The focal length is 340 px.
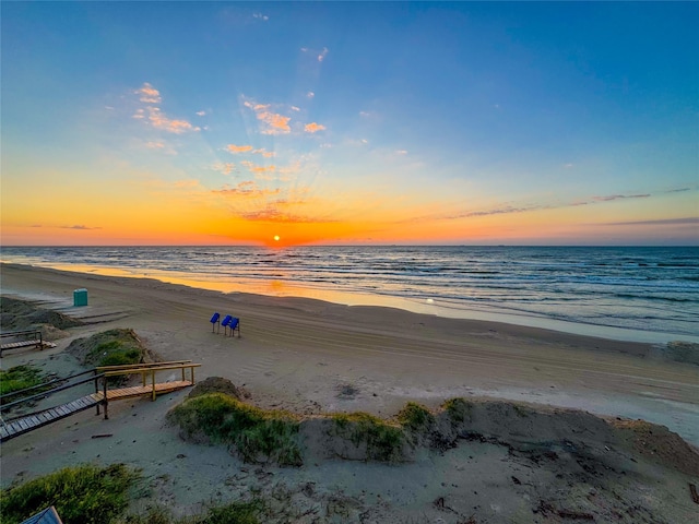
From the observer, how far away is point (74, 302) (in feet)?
59.8

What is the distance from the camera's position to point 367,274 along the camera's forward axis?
136 feet

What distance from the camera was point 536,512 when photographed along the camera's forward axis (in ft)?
14.8

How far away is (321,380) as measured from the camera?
8.95 meters

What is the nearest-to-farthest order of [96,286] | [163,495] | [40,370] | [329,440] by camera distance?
[163,495]
[329,440]
[40,370]
[96,286]

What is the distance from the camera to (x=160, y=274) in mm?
39062

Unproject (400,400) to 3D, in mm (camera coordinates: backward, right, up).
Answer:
(-7895, 1173, -3192)

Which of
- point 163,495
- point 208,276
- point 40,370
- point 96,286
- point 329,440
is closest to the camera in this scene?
point 163,495

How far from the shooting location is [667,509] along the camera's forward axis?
15.4ft

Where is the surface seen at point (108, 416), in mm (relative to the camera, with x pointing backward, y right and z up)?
(-6918, -4875, -3129)

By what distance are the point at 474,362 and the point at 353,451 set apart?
21.0ft

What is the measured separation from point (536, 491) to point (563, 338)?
406 inches

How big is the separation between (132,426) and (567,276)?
4113 cm

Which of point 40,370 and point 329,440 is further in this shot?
point 40,370

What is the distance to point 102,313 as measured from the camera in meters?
16.5

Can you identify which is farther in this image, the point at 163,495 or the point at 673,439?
the point at 673,439

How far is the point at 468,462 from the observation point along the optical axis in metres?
5.50

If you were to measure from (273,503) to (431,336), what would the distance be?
10036 millimetres

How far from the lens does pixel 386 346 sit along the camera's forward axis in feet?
40.1

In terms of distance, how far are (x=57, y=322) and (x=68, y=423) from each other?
994cm

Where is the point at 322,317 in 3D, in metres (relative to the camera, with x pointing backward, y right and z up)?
(-17.12, -1.34, -2.76)

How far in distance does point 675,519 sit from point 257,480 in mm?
5678

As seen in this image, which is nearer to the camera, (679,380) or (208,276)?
(679,380)
